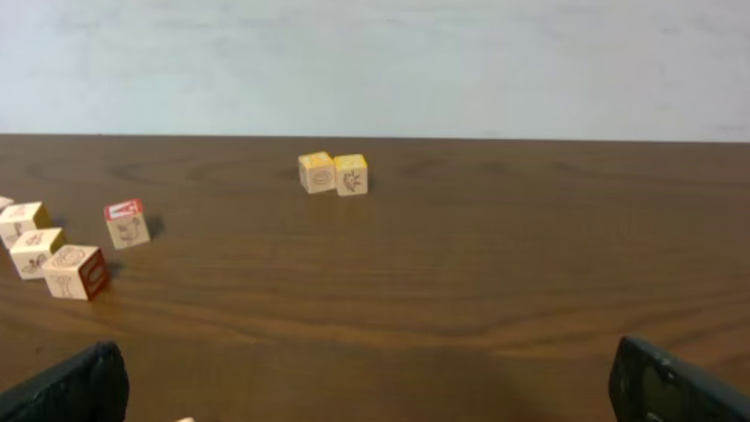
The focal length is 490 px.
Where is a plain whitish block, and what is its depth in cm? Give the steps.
Pixel: (35, 247)
Endpoints: (20, 273), (49, 228)
Size in pixels = √((49 − 20)² + (273 − 228)²) = 54 px
Physical size ≈ 3.9 cm
Distance from the camera = focal length × physical size / size in pixels = 490 × 3.9 / 54 = 35.4 cm
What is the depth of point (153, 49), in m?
0.574
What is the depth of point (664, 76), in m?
0.520
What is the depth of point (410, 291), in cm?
36.6
